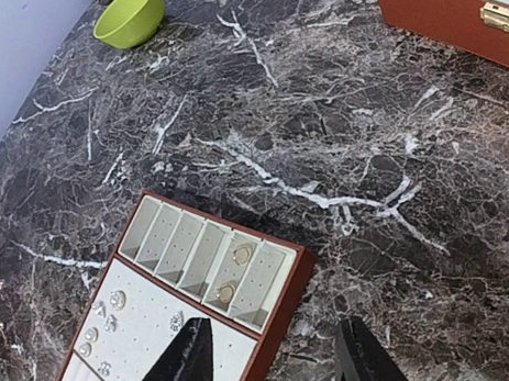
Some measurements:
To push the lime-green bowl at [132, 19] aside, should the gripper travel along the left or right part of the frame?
left
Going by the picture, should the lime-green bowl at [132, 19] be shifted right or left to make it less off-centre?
right
